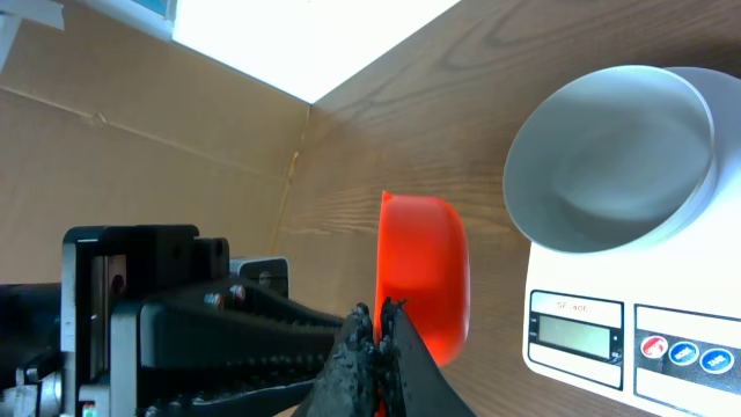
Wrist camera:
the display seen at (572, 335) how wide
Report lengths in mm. Approx. 20 millimeters
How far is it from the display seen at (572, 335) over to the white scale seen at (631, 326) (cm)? Approx. 4.0 centimeters
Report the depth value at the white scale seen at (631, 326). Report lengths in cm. Approx. 23.7 centimeters
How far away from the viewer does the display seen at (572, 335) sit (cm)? Approx. 26.6 centimeters
